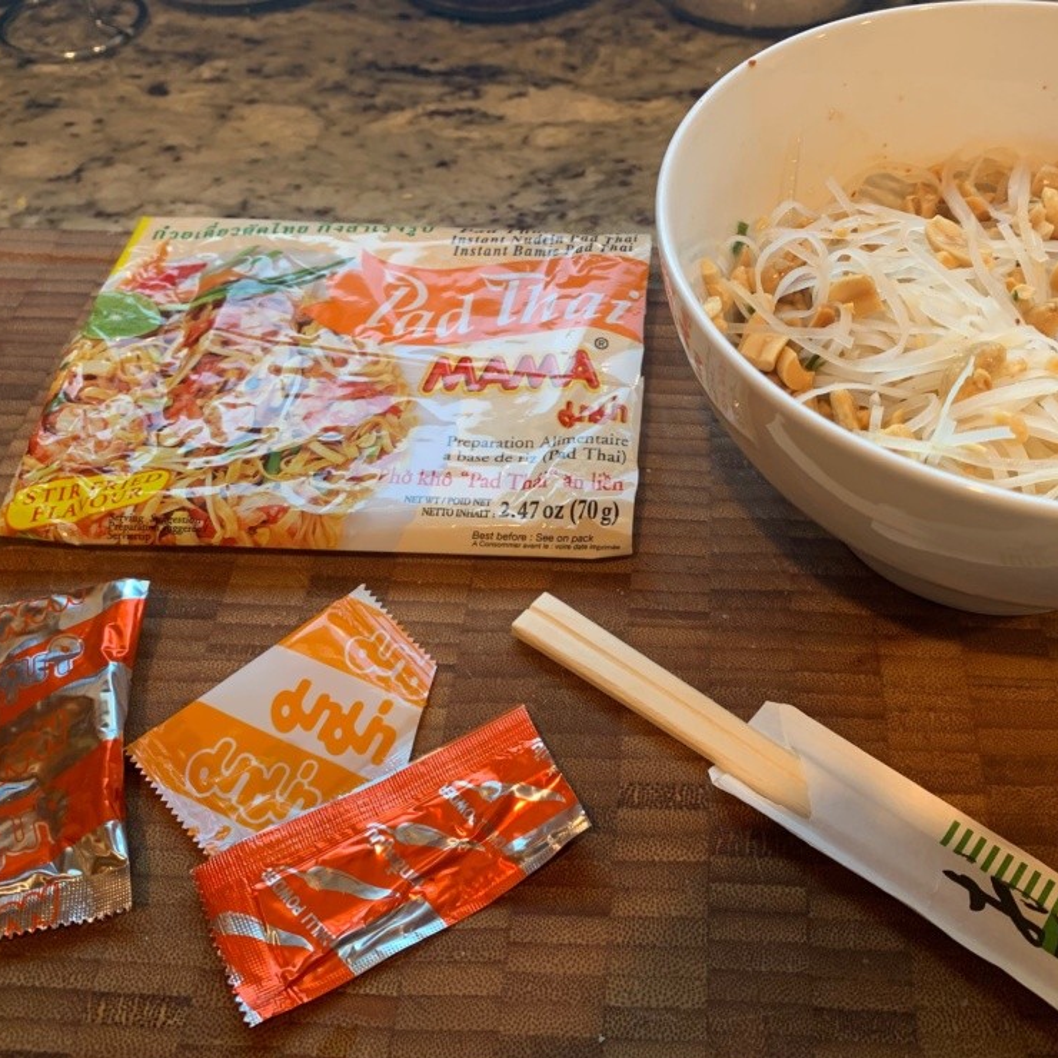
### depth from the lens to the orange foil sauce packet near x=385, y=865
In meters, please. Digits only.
0.320

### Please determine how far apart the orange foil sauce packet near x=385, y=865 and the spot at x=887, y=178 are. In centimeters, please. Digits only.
23.6

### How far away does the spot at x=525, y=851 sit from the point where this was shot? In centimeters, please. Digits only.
32.2

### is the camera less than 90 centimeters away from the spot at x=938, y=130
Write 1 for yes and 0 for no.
1

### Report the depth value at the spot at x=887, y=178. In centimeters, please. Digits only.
41.4

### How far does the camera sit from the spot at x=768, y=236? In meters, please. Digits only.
0.387

